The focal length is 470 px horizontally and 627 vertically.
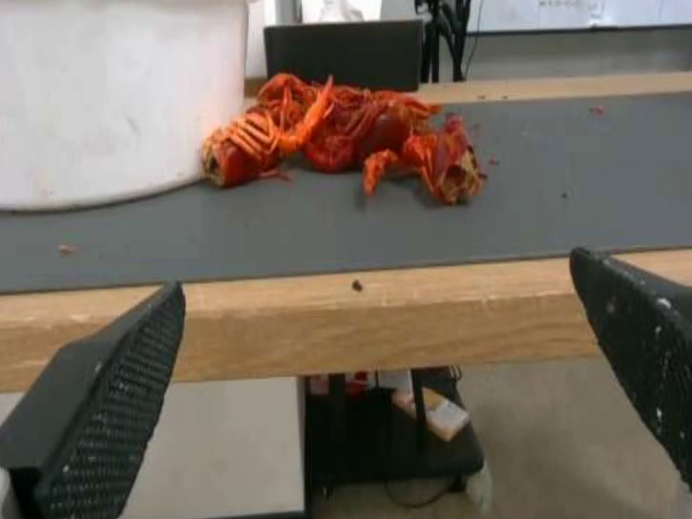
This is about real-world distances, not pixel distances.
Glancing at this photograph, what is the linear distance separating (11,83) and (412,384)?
1056 millimetres

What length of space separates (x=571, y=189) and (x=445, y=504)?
99.5cm

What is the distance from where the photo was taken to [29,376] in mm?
165

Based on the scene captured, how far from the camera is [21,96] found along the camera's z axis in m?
0.224

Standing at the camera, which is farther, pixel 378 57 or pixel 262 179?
pixel 378 57

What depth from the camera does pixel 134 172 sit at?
25.7 centimetres

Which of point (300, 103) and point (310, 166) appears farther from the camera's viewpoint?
point (300, 103)

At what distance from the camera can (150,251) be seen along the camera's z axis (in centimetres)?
20.4

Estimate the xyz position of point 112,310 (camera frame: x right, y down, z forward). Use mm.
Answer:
(-85, 14, 164)

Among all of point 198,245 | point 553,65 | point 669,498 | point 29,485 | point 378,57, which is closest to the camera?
point 29,485

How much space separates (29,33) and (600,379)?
64.18 inches

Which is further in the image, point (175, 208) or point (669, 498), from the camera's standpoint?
point (669, 498)

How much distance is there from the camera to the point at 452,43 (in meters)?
2.064

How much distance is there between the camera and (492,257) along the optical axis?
0.614 feet

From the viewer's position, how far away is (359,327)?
0.542 feet

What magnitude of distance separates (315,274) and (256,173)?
0.405 ft

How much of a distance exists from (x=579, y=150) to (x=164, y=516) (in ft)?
3.414

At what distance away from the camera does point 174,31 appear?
0.244m

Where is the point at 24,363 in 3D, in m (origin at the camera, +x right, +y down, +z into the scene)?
(-0.117, 0.028, 0.163)

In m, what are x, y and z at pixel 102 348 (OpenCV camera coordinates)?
(-0.045, 0.012, 0.084)

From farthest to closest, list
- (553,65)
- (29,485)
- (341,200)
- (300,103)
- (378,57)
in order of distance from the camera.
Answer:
(553,65), (378,57), (300,103), (341,200), (29,485)

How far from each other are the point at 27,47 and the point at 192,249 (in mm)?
114

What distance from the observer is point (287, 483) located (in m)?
1.036
